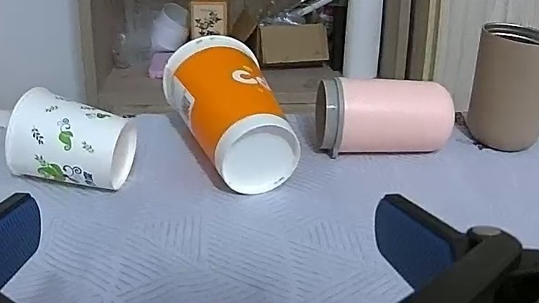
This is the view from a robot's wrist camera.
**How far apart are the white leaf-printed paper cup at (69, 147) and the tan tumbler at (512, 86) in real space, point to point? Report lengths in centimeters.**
36.6 centimeters.

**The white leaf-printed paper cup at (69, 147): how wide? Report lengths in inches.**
2.4 inches.

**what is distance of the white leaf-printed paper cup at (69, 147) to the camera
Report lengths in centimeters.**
35.7 centimeters.

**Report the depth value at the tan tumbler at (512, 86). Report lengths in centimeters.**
39.9 centimeters.

